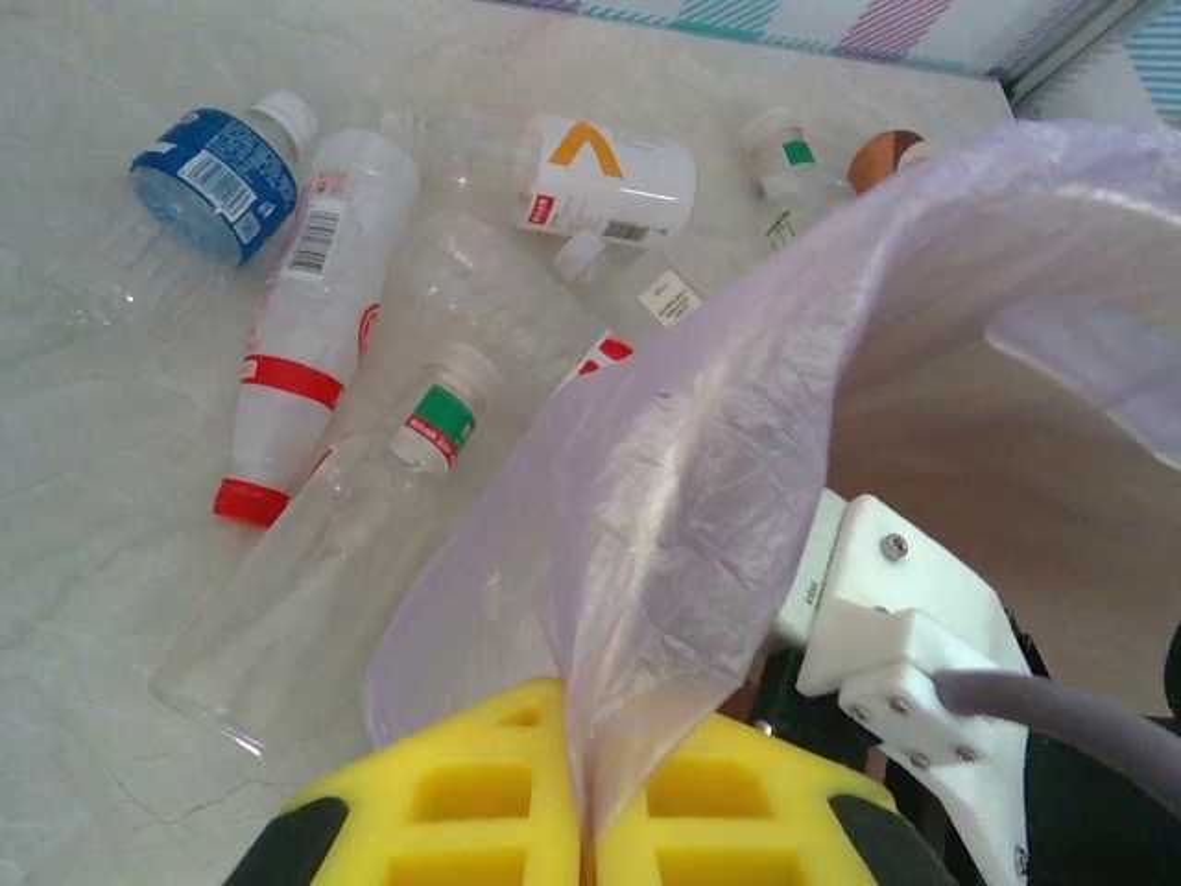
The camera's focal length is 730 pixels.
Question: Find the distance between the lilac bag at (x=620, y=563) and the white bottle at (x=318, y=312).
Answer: approximately 29.9 centimeters

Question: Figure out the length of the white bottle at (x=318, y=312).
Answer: approximately 20.4 centimeters

